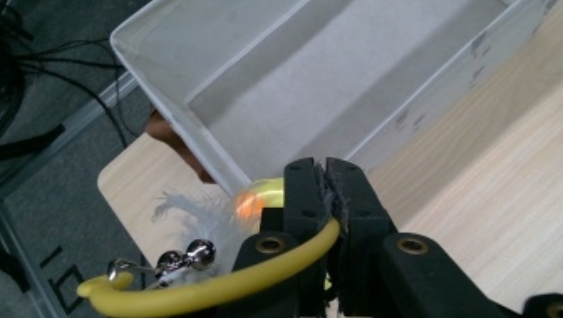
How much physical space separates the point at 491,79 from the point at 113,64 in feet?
4.21

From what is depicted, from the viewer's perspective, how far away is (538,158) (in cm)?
46.7

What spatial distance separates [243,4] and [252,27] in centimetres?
5.1

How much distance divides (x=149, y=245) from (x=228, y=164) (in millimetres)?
165

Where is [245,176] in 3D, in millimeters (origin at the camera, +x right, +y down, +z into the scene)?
(-51, 26, 524)

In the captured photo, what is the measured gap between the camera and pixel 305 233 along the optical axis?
8.5 centimetres

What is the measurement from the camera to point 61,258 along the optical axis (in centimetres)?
121.5

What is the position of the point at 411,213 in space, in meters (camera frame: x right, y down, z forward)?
(0.173, 0.073, 0.478)

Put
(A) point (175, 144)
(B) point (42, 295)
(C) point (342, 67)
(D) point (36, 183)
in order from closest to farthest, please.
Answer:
(A) point (175, 144)
(C) point (342, 67)
(B) point (42, 295)
(D) point (36, 183)

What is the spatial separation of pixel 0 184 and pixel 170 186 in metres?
1.15

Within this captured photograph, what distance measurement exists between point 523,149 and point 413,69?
0.18 m

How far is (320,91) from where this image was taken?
0.54 m

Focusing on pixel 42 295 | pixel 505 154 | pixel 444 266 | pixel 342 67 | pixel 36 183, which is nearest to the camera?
pixel 444 266

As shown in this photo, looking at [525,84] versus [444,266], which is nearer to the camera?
[444,266]

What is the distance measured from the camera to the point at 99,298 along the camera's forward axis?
0.06 metres

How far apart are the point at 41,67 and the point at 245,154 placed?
129.5 centimetres

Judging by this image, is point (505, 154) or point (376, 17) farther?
point (376, 17)

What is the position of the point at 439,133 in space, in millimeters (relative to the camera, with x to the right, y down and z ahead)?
(218, -36, 497)

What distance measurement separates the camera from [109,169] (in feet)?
1.88

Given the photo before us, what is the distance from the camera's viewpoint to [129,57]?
413 mm

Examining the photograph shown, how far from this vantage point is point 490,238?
453 mm

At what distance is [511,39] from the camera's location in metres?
0.41

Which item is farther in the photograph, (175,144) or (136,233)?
(136,233)
